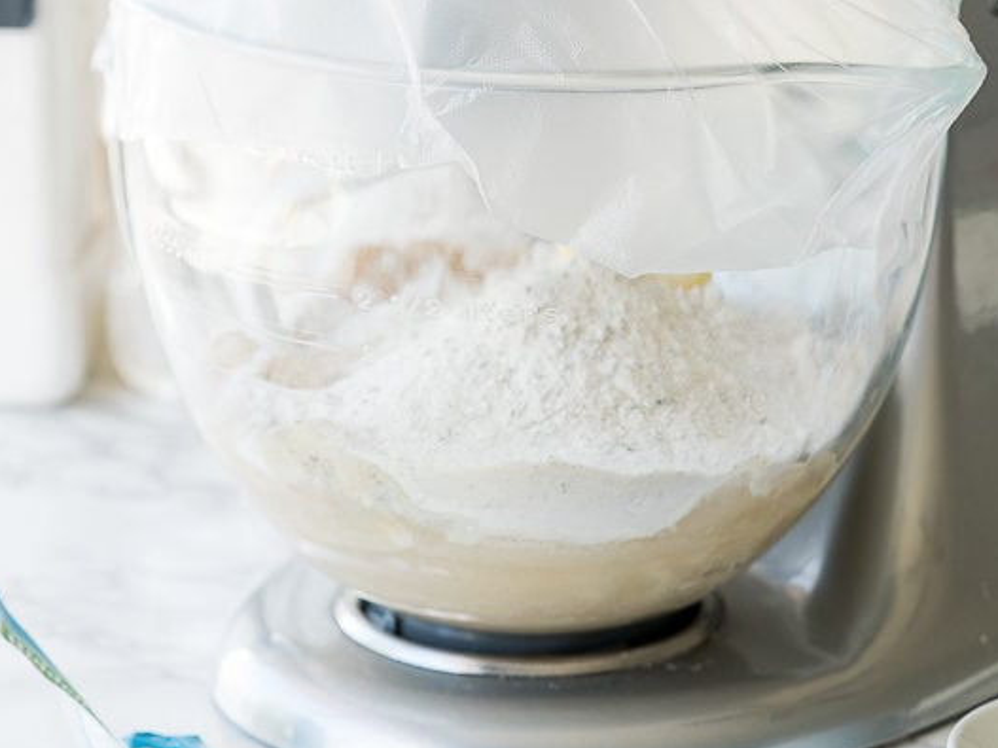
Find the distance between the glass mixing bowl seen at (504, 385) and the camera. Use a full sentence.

In this image, the depth of the glass mixing bowl seen at (504, 385) is roughly 105.3 cm.

